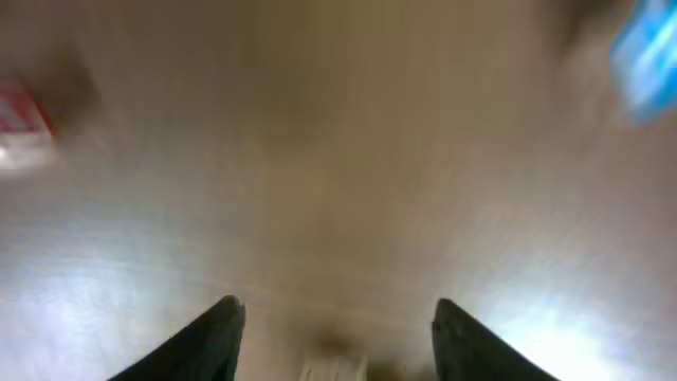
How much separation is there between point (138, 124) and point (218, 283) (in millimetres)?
88

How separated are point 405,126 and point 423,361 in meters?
0.12

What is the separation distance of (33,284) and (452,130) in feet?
0.77

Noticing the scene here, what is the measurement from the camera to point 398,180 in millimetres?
156

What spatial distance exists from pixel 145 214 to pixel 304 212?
8.2 cm

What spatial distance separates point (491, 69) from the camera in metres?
0.14

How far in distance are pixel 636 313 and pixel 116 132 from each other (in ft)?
0.85

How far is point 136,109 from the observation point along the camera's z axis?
0.535ft

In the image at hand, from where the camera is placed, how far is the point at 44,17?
0.523ft

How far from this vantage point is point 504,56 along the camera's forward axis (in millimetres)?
142

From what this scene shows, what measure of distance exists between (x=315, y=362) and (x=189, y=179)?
11.4cm

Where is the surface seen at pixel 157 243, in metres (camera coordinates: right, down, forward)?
(-0.092, 0.028, 0.176)

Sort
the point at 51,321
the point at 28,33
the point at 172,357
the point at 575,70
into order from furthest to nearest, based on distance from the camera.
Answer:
the point at 51,321 > the point at 28,33 > the point at 575,70 > the point at 172,357

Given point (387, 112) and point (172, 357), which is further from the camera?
point (387, 112)

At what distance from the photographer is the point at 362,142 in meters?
0.15

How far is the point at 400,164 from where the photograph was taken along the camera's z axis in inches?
6.10

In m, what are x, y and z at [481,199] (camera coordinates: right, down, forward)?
(0.066, 0.004, 0.154)

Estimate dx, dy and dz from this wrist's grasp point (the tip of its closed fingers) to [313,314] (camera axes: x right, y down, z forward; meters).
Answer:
(-0.011, 0.029, 0.079)

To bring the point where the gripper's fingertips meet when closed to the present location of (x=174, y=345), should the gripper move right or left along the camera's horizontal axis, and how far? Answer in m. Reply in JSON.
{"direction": "left", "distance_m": 0.031}

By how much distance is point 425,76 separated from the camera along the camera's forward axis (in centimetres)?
14.7

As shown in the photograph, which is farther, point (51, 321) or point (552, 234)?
point (51, 321)

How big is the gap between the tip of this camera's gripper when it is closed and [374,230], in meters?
0.07

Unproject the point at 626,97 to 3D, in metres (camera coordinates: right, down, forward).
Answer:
(0.120, -0.038, 0.140)

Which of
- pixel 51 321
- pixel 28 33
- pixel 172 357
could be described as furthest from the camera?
pixel 51 321

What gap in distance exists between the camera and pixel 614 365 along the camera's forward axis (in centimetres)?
16.2

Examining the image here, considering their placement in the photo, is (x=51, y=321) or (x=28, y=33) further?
(x=51, y=321)

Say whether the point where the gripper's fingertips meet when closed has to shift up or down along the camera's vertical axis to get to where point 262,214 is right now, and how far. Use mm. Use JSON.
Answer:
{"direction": "up", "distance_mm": 23}
